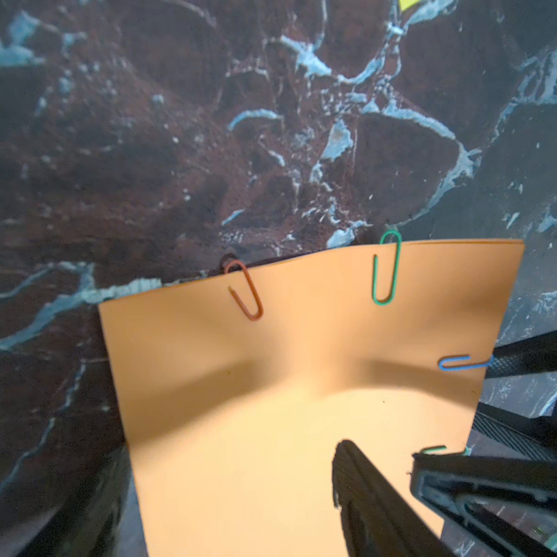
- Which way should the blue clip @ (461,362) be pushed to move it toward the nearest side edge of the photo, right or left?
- Right.
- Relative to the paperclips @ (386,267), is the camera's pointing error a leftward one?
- Yes.
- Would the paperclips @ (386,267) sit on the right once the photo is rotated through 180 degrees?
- No.
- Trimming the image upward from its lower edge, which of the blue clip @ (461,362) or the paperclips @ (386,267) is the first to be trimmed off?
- The blue clip.
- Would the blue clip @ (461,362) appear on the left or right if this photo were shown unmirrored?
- Right.
